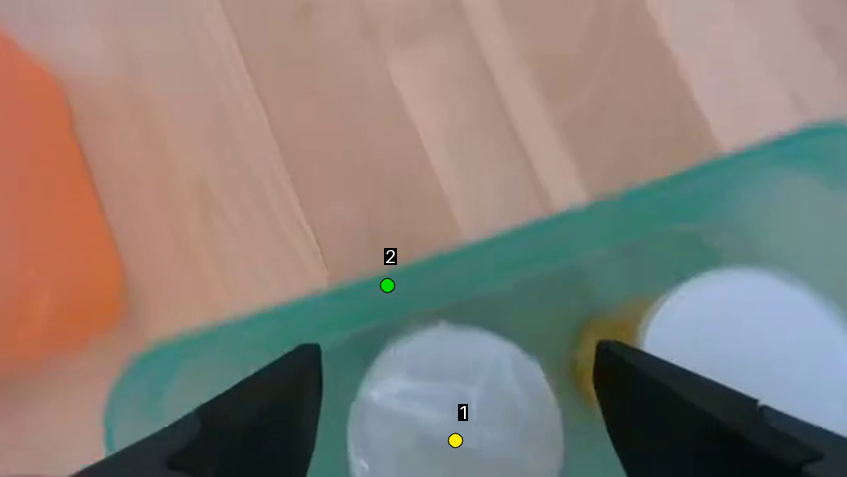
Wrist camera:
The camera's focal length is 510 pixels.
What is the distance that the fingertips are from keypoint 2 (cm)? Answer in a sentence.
Distance from the claw tips to keypoint 2 is estimated at 7.0 centimetres.
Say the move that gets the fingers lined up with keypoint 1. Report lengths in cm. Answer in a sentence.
Getting the TCP in line with keypoint 1 takes 0.3 centimetres left and 0.9 centimetres down.
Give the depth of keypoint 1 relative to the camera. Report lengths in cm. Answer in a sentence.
The camera sees keypoint 1 at a depth of 10.1 centimetres.
